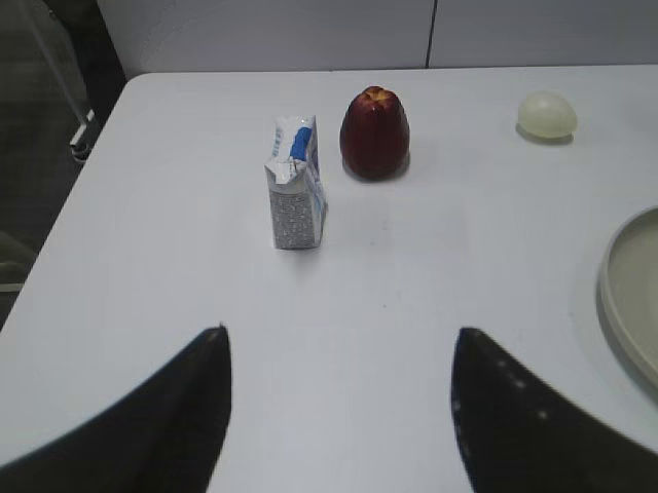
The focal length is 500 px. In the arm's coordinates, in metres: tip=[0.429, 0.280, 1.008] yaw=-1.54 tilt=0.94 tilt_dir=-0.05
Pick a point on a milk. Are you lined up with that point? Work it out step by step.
Milk: pixel (297, 185)
Spot straight below the gripper: (296, 486)
Error right in the picture ~ -0.011 m
Error up in the picture ~ 0.191 m
Picture right, in the arm's axes = (cos(yaw), sin(yaw)) = (cos(-1.54), sin(-1.54)) = (0.031, -1.000)
Picture up, in the arm's axes = (-sin(yaw), cos(yaw)) = (1.000, 0.031)
Move = error right * picture right + error up * picture up = -0.011 * (0.031, -1.000) + 0.191 * (1.000, 0.031) = (0.191, 0.017) m
Target = tip + move = (0.429, 0.280) + (0.191, 0.017) = (0.620, 0.297) m
Length of the move = sqrt(0.191**2 + 0.017**2) = 0.192 m
Lined up (within 0.02 m)? 0.192 >= 0.02, so no
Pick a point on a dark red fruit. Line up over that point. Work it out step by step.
Dark red fruit: pixel (375, 131)
Spot straight below the gripper: (296, 486)
Error right in the picture ~ 0.053 m
Error up in the picture ~ 0.269 m
Picture right, in the arm's axes = (cos(yaw), sin(yaw)) = (cos(-1.54), sin(-1.54)) = (0.031, -1.000)
Picture up, in the arm's axes = (-sin(yaw), cos(yaw)) = (1.000, 0.031)
Move = error right * picture right + error up * picture up = 0.053 * (0.031, -1.000) + 0.269 * (1.000, 0.031) = (0.271, -0.045) m
Target = tip + move = (0.429, 0.280) + (0.271, -0.045) = (0.700, 0.235) m
Length of the move = sqrt(0.271**2 + (-0.045)**2) = 0.275 m
Lined up before the move (within 0.02 m)? 0.275 >= 0.02, so no
